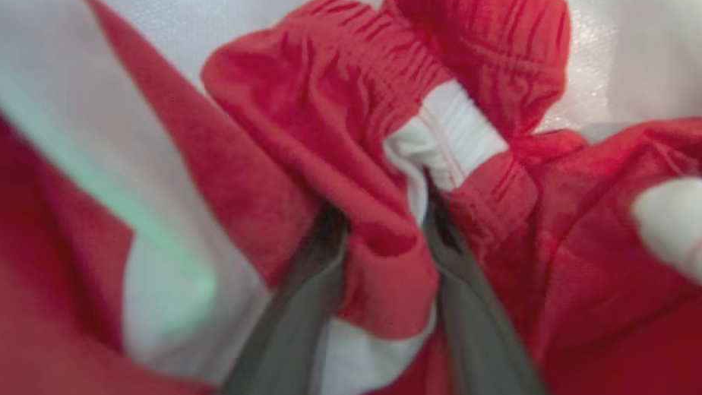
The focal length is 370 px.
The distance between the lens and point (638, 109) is 10.0 cm.
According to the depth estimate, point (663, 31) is 9.2 cm from the camera.
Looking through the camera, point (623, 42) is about 9.6 cm away.
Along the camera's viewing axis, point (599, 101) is 10.1 cm out.
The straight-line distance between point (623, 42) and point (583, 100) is 1.9 cm.
